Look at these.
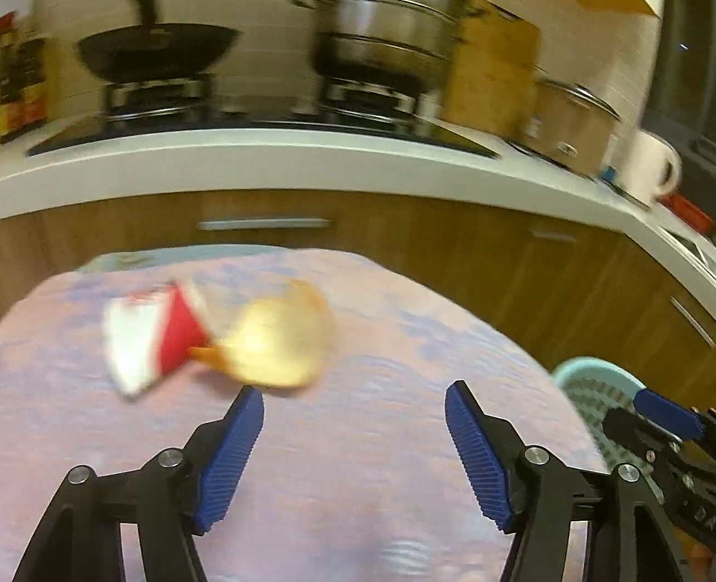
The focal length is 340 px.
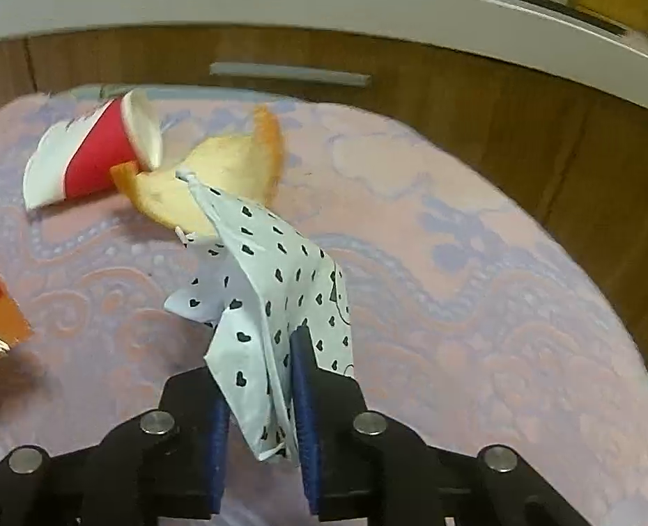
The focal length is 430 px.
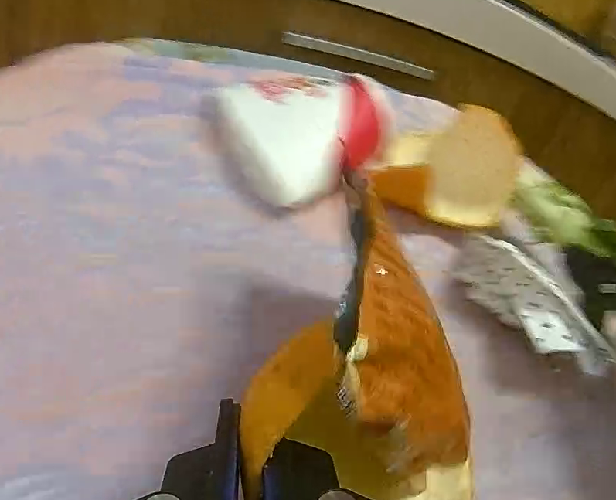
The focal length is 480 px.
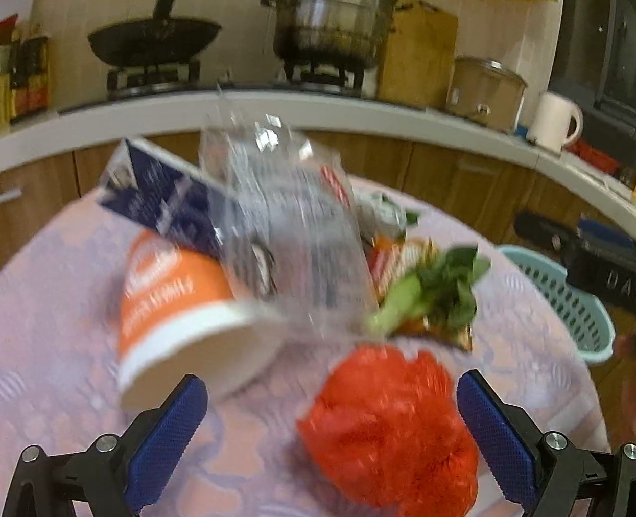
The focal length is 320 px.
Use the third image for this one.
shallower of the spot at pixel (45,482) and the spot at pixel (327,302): The spot at pixel (45,482).
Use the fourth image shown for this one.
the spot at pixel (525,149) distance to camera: 66.9 cm.
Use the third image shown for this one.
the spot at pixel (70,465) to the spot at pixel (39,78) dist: 22.1 cm.
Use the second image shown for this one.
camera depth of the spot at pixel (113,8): 31.2 cm.
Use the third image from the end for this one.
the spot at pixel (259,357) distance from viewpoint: 10.3 cm.
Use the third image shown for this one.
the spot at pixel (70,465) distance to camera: 11.8 cm.
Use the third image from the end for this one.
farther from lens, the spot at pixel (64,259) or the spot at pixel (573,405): The spot at pixel (64,259).
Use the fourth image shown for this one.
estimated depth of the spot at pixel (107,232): 26.0 cm.
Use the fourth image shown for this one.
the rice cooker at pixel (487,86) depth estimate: 80.6 cm.
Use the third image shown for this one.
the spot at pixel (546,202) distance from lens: 25.1 cm.
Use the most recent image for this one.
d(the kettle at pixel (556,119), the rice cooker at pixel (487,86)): 31.8 cm.
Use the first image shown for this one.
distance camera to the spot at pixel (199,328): 20.9 cm.
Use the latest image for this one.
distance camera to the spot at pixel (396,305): 19.8 cm.
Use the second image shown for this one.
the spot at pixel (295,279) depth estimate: 12.2 cm.
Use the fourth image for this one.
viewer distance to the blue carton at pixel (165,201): 15.4 cm.
